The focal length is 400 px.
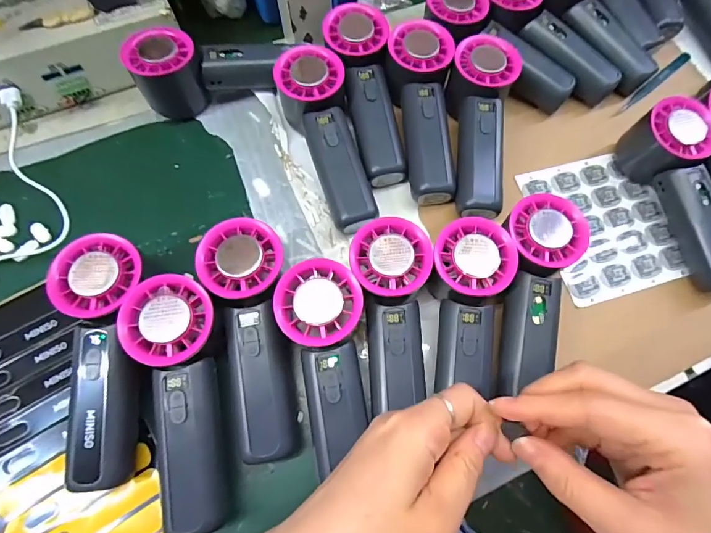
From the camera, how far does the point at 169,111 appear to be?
0.370m

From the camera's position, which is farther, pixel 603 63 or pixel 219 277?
pixel 603 63

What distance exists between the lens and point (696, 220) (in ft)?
1.006

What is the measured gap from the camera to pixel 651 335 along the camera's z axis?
306 mm

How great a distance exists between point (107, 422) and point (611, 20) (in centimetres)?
53.9

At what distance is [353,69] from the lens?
1.140 feet

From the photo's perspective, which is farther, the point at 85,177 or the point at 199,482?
the point at 85,177

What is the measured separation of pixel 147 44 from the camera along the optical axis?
0.342m

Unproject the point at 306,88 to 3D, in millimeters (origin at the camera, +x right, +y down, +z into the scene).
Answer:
(-39, -146, 331)

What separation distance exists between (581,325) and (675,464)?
0.164 m

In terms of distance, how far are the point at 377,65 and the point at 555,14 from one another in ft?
0.606

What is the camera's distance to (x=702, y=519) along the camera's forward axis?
0.151 metres

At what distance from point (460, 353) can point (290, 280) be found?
12.3 centimetres

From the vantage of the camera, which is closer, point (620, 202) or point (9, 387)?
point (9, 387)

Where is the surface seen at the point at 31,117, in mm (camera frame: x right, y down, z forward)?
(-292, -135, 380)

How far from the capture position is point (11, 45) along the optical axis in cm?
34.4

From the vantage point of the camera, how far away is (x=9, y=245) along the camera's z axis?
0.338 metres

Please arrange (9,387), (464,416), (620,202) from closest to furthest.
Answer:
(464,416) < (9,387) < (620,202)

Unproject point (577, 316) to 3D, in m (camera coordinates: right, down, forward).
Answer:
(0.177, 0.040, 0.309)

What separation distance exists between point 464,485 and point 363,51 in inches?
13.11

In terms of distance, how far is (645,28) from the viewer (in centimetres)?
38.5

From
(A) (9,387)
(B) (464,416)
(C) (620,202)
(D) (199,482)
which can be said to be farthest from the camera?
(C) (620,202)

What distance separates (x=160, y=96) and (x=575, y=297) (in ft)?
1.276
